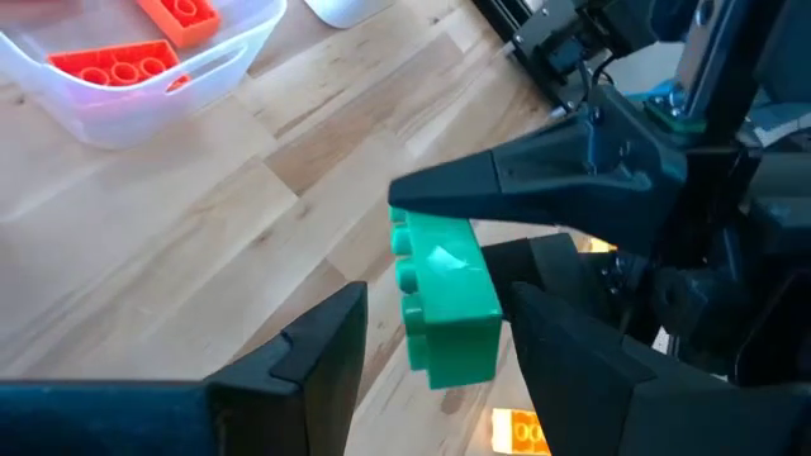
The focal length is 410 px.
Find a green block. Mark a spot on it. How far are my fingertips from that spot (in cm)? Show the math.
Where the fingertips would meet: at (446, 303), depth ~ 11.0 cm
Green block: at (451, 308), depth ~ 10.6 cm
Ahead = object depth - fingertip depth = 10.6 - 11.0 = -0.4 cm
Right of the fingertips ~ 0.1 cm
Down from the fingertips ~ 0.1 cm
Distance = sqrt(ahead**2 + right**2 + down**2) = sqrt((-0.4)**2 + 0.1**2 + 0.1**2) = 0.4 cm
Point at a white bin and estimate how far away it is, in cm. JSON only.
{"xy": [110, 115], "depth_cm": 21.7}
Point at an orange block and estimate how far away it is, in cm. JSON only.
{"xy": [186, 18], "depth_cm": 27.7}
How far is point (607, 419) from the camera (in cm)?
6.5
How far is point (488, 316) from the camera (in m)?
0.10
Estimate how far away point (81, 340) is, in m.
0.22
